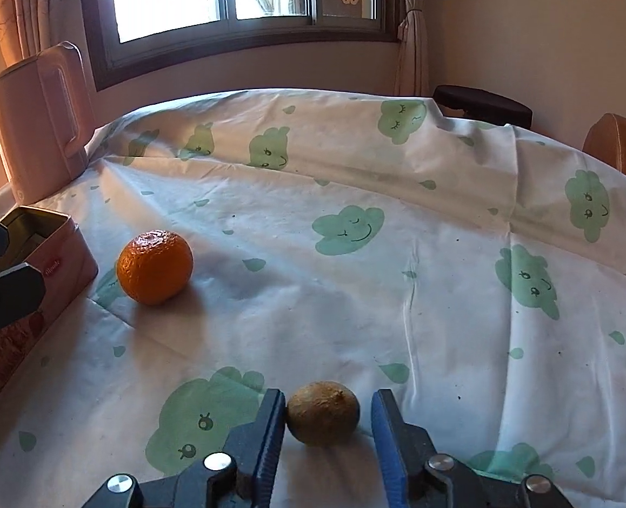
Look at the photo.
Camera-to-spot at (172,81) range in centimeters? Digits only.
107.5
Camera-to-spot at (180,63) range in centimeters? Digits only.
105.9
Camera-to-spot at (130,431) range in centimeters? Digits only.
11.5
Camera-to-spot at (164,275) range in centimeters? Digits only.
16.5
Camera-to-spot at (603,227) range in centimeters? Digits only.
19.0
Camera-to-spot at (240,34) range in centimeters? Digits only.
118.3
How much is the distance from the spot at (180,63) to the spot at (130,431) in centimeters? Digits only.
132.7
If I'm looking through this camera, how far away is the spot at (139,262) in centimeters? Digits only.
16.1
